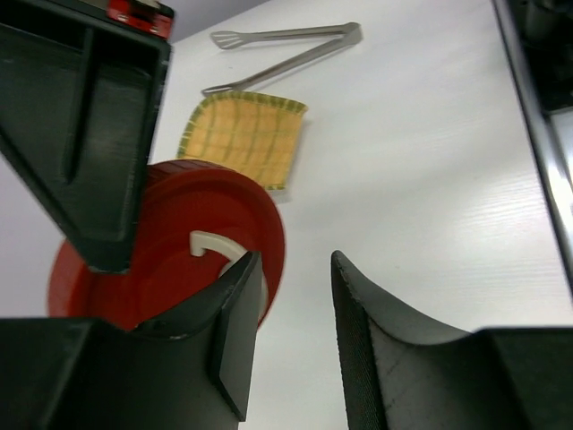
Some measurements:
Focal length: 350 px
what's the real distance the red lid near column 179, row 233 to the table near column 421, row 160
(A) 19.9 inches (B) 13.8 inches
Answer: (B) 13.8 inches
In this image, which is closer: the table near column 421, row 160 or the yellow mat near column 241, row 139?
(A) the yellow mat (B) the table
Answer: (B) the table
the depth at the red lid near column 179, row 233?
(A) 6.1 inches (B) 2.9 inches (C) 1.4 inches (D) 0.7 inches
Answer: (A) 6.1 inches
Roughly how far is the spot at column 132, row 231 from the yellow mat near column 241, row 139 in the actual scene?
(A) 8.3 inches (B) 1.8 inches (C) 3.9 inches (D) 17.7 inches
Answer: (D) 17.7 inches
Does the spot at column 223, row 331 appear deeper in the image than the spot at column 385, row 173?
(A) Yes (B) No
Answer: (B) No
